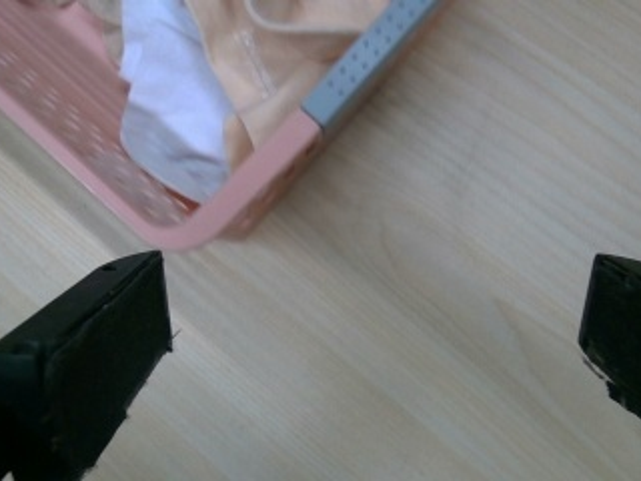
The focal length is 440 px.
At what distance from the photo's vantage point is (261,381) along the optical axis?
0.216m

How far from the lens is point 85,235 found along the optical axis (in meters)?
0.233

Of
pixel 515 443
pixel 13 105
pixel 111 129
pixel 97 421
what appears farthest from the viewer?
pixel 111 129

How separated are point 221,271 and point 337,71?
0.400 ft

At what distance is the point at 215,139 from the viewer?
0.220m

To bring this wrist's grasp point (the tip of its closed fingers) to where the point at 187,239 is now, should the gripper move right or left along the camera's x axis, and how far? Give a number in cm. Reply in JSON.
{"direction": "left", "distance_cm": 5.5}

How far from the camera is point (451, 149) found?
0.722 ft

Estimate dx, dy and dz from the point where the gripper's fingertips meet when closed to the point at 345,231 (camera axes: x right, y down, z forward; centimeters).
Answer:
(0.1, -1.1, 10.8)

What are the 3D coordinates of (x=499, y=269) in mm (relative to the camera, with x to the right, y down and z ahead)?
(88, 14, 211)

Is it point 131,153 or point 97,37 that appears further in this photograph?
point 97,37

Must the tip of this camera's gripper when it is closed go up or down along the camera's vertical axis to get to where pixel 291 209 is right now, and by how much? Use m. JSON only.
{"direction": "up", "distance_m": 0.022}

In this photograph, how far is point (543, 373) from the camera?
0.204 m

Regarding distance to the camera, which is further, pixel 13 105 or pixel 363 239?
pixel 363 239

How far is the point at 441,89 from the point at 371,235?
85mm

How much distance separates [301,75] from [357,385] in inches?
5.77

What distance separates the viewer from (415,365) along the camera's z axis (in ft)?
0.688

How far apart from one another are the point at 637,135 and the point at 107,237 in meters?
0.278

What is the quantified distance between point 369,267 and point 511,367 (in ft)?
0.273

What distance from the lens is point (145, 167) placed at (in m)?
0.208

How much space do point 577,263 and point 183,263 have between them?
19.7cm

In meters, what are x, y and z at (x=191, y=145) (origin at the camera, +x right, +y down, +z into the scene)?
(-0.065, -0.048, 0.221)

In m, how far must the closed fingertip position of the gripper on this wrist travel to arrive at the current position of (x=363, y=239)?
0.108

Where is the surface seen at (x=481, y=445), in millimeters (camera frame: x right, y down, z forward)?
(77, 97, 203)

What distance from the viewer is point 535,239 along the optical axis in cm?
21.1

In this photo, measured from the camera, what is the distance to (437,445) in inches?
8.07

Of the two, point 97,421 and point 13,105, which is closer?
point 97,421

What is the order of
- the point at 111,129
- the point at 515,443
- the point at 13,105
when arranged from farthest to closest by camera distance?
the point at 111,129
the point at 515,443
the point at 13,105
